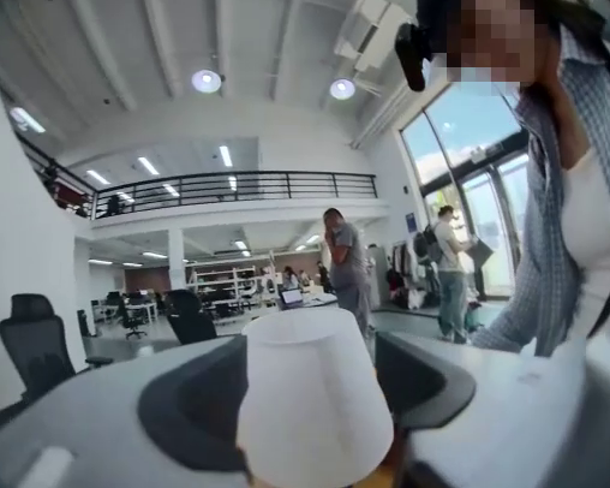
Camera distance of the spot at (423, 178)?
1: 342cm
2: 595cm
1
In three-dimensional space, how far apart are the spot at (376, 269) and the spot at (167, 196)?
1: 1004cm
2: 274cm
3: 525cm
3
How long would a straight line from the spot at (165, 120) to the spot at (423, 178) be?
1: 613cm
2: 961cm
1
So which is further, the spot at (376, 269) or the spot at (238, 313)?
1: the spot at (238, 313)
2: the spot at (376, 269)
2
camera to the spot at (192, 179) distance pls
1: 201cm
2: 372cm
2
